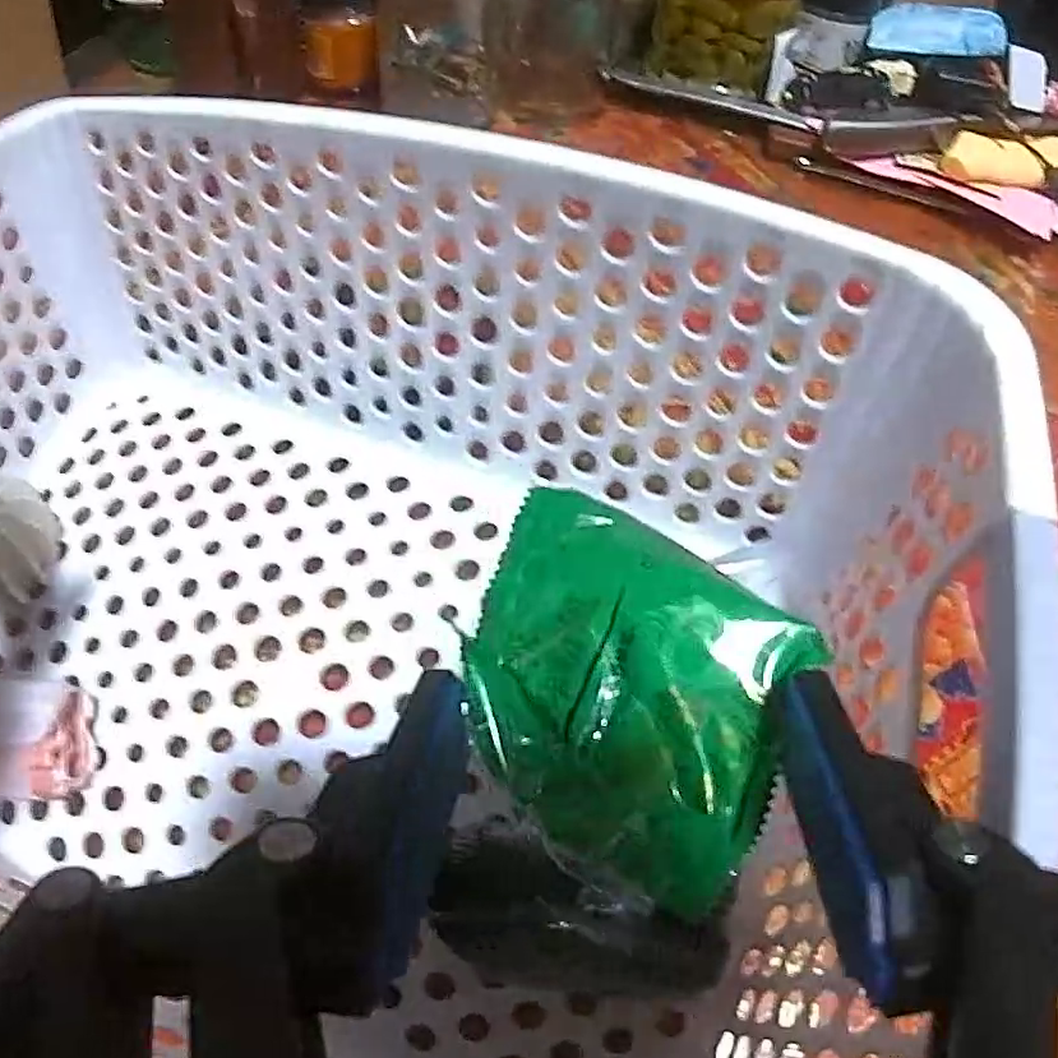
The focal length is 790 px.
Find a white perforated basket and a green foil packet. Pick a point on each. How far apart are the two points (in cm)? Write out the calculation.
White perforated basket: pixel (287, 355), depth ≈ 24.3 cm
Green foil packet: pixel (620, 671), depth ≈ 12.5 cm
Difference across the image ≈ 13.3 cm
Depth difference = 24.3 - 12.5 = 11.8 cm
Total distance = sqrt(difference across the image^2 + depth difference^2) = sqrt(13.3^2 + 11.8^2) = 17.8 cm
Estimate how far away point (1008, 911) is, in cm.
6.2
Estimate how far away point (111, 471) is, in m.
0.24
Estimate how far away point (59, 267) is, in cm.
21.5
